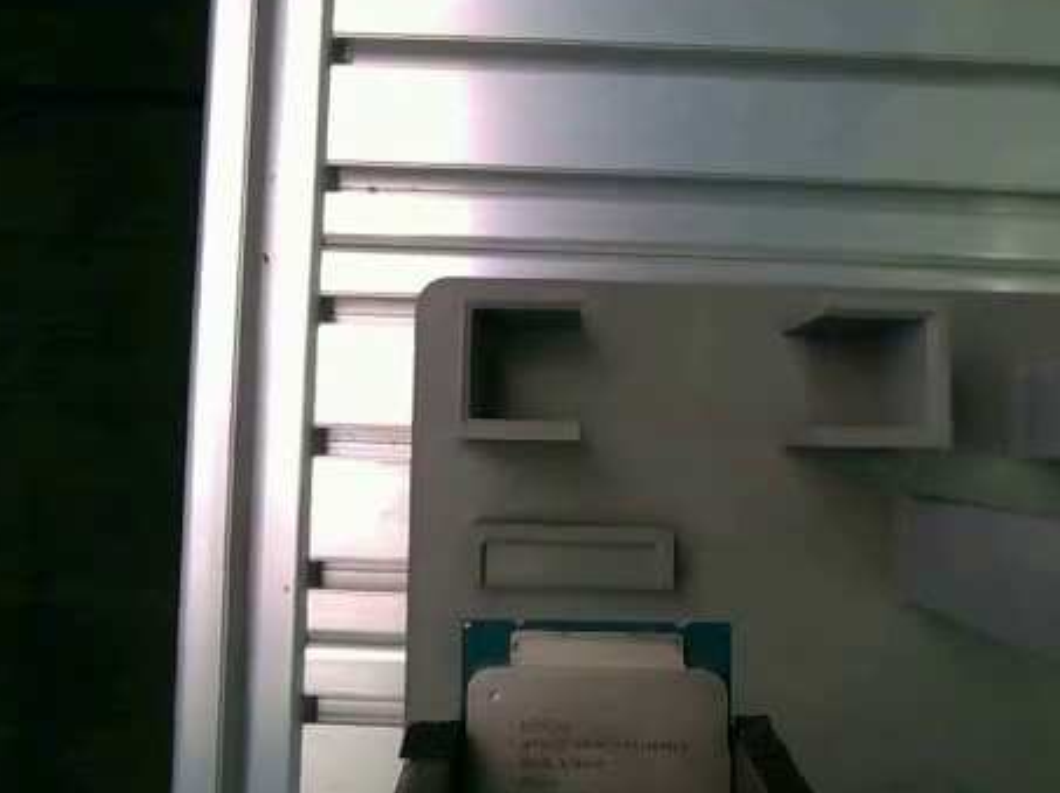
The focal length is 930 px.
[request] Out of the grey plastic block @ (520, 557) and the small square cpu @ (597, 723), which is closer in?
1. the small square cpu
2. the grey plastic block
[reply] 1. the small square cpu
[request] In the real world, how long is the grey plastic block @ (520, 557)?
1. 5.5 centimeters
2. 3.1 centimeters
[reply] 1. 5.5 centimeters
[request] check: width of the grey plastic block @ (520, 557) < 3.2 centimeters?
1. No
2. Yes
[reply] 2. Yes
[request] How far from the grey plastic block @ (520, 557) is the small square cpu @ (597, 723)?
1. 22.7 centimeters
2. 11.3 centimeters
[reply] 2. 11.3 centimeters
